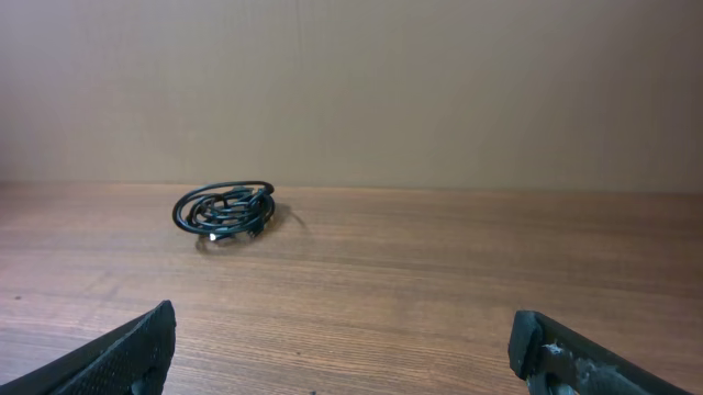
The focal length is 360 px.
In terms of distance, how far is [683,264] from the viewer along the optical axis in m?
0.394

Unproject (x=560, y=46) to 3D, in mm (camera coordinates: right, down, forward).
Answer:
(302, -213, 501)

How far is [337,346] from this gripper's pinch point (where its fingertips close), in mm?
250

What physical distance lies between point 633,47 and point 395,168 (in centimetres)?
37.2

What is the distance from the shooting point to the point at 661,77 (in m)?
0.494

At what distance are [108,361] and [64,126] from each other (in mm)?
855

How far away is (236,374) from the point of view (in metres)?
0.302

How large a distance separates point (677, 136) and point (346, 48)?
0.510 m

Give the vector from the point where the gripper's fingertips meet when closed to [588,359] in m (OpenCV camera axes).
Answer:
(0.047, -0.003, -0.026)

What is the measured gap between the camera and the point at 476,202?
562 millimetres

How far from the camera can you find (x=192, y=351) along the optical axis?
32.8 cm

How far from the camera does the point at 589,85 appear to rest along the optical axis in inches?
20.23

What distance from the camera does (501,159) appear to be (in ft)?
1.909

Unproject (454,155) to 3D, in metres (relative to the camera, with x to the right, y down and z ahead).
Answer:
(0.177, -0.069, 0.594)

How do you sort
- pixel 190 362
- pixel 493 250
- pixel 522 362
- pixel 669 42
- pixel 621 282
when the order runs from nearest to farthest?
pixel 522 362 → pixel 190 362 → pixel 621 282 → pixel 493 250 → pixel 669 42

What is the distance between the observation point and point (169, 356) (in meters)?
0.092

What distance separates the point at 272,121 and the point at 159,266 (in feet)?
0.991

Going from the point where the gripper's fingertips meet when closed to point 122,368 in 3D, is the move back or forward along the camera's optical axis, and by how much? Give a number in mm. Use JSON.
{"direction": "back", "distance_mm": 22}

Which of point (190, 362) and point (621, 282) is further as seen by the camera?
point (621, 282)

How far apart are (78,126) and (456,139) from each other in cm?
73.3

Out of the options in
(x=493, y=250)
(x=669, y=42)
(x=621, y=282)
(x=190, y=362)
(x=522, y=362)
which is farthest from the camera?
(x=669, y=42)

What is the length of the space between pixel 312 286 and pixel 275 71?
0.373m

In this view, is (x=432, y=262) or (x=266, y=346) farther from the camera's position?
(x=432, y=262)

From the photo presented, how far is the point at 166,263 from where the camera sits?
0.461 meters

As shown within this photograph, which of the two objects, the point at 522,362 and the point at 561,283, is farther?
the point at 561,283

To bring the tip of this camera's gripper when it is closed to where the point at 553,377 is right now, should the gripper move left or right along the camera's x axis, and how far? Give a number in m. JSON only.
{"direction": "right", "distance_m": 0.047}

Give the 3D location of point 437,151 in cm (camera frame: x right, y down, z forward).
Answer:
(15.0, -7.5, 59.7)
